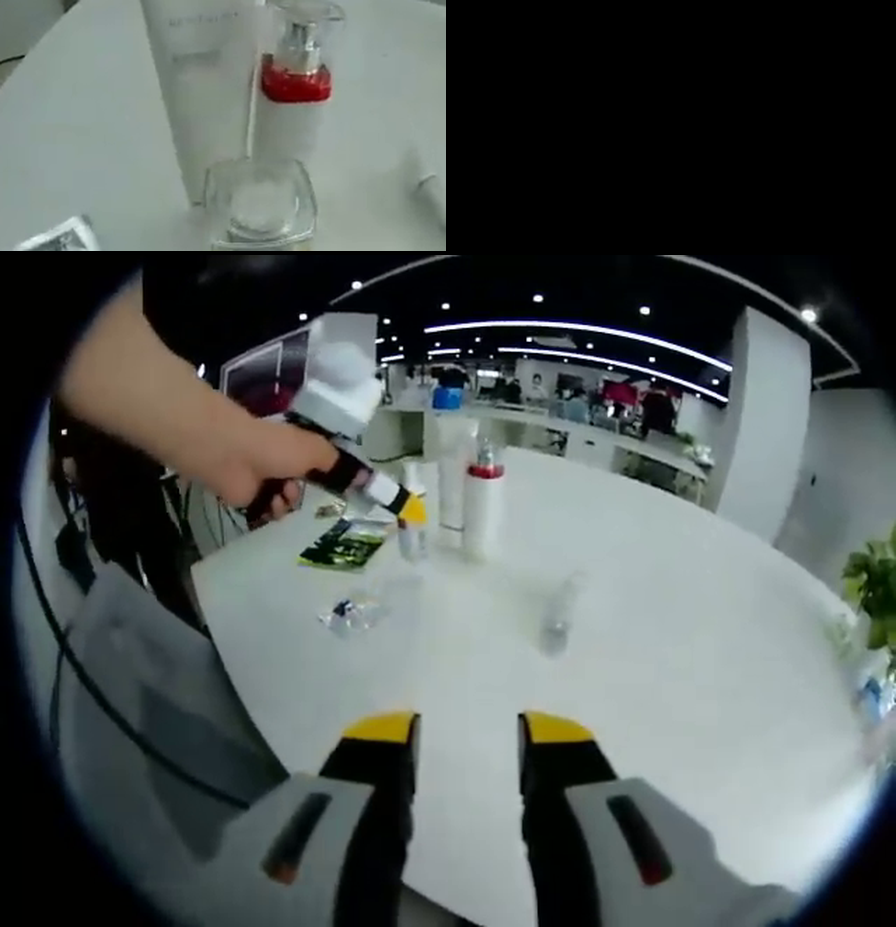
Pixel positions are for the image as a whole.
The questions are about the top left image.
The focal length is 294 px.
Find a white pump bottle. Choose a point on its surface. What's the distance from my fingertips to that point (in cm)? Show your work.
Where the fingertips would meet: at (254, 243), depth ~ 12.4 cm
White pump bottle: at (294, 89), depth ~ 14.8 cm
Ahead = object depth - fingertip depth = 14.8 - 12.4 = 2.4 cm
Right of the fingertips ~ 2.0 cm
Down from the fingertips ~ -7.1 cm
Straight-line distance = sqrt(ahead**2 + right**2 + down**2) = sqrt(2.4**2 + 2.0**2 + (-7.1)**2) = 7.8 cm
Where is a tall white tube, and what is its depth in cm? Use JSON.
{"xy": [205, 66], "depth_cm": 13.4}
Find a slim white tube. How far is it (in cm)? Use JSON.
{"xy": [443, 207], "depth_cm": 24.3}
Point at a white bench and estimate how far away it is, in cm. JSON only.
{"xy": [80, 127], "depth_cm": 29.3}
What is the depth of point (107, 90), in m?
0.350
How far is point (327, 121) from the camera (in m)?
0.330
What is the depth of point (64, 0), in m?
2.060
